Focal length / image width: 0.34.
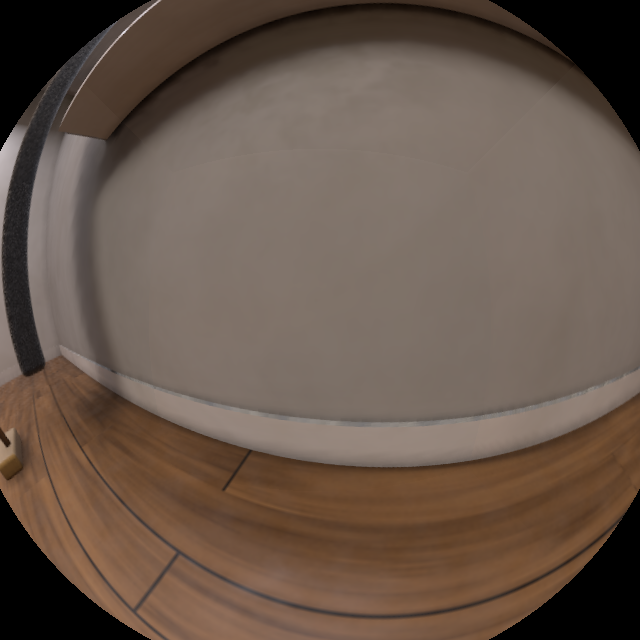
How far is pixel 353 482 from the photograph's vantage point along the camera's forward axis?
252mm

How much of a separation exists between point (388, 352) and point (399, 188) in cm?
17.8

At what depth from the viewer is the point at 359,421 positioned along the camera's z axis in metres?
0.269

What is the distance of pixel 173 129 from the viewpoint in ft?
0.703

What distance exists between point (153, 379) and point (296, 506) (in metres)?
0.395

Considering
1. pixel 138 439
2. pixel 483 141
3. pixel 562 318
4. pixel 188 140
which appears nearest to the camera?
pixel 483 141

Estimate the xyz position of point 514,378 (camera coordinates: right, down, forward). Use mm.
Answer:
(257, 77, 200)

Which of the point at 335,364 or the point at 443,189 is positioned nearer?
the point at 443,189

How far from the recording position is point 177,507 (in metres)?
0.187

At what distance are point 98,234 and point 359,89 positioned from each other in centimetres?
66.1

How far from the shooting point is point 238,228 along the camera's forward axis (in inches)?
9.34

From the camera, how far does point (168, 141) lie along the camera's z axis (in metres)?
0.223

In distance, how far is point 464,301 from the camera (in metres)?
0.198

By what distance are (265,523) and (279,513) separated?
0.082 feet

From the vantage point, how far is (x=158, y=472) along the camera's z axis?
24.3cm

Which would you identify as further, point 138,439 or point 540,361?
point 138,439

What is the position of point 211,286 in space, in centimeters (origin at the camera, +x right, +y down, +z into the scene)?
(-14.7, -4.5, 26.8)

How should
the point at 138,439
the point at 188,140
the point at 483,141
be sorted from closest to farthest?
the point at 483,141
the point at 188,140
the point at 138,439

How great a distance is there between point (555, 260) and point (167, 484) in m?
0.650

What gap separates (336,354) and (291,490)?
21.5cm

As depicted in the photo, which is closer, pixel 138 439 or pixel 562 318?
pixel 562 318

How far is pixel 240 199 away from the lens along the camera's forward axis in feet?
0.743

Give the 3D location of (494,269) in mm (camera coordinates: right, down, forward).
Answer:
(190, -55, 179)
